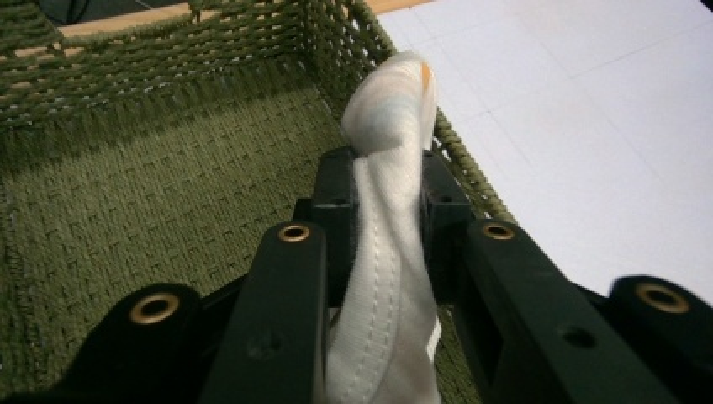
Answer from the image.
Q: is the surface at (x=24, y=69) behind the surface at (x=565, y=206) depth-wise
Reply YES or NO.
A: NO
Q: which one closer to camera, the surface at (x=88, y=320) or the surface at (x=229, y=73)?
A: the surface at (x=88, y=320)
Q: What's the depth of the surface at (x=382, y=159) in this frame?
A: 100 mm
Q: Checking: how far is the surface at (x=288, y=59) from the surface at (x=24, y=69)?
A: 187 mm
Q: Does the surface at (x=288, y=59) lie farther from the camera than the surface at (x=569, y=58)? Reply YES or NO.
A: NO
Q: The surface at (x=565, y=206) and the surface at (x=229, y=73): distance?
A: 321 mm
